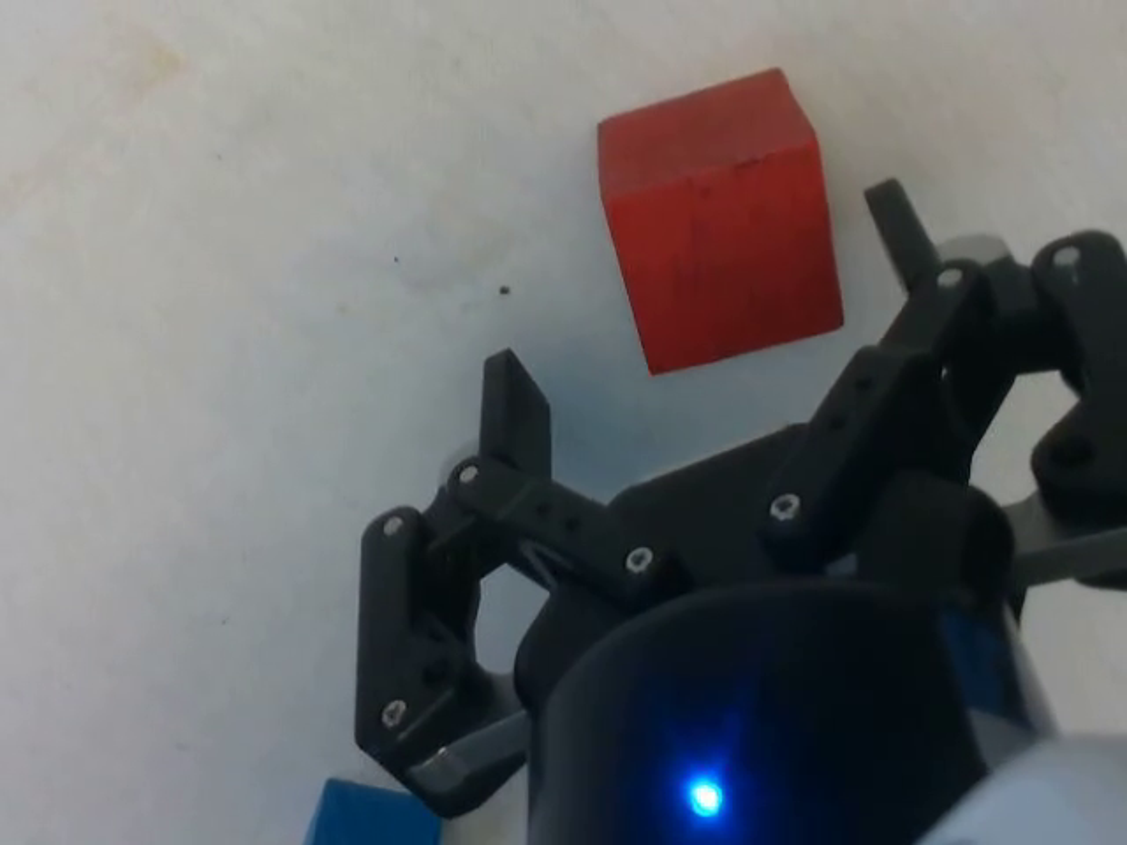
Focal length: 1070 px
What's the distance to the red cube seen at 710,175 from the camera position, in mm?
~236 mm
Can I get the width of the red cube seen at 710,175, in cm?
~4.7 cm
